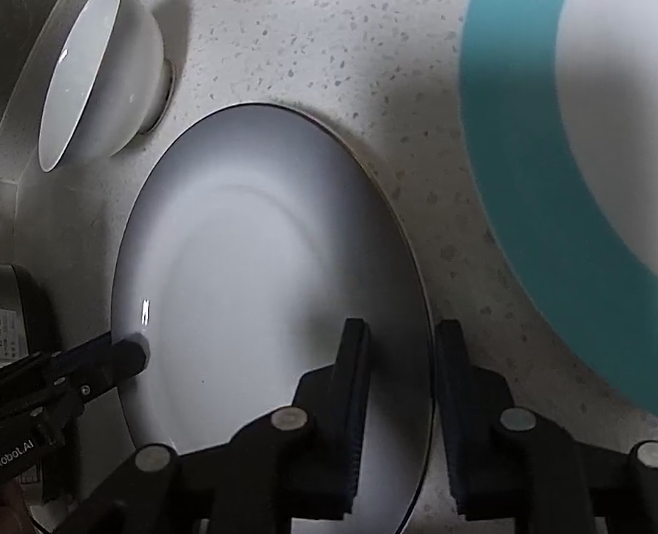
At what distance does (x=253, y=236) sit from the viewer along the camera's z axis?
0.558 ft

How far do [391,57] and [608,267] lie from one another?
99 millimetres

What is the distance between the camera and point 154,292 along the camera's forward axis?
0.706 ft

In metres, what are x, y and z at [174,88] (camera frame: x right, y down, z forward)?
(-0.093, -0.101, 0.240)

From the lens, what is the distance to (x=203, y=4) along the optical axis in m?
0.234

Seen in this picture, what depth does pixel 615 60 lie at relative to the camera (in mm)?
93

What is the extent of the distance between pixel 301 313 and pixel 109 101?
0.484 ft

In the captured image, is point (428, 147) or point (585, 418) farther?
point (428, 147)

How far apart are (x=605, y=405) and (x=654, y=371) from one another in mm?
20

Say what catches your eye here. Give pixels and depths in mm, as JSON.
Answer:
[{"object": "small plain white bowl", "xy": [101, 85], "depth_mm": 190}]

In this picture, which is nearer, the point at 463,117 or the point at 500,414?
the point at 500,414

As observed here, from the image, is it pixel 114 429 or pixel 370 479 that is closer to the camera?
pixel 370 479

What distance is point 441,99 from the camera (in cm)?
13.0

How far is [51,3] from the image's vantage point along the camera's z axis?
13.17 inches

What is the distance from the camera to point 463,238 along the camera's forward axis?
0.407ft

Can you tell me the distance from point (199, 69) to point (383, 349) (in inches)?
7.27

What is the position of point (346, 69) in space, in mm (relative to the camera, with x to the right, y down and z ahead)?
(5, -72, 155)

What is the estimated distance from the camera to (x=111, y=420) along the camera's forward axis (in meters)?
0.281
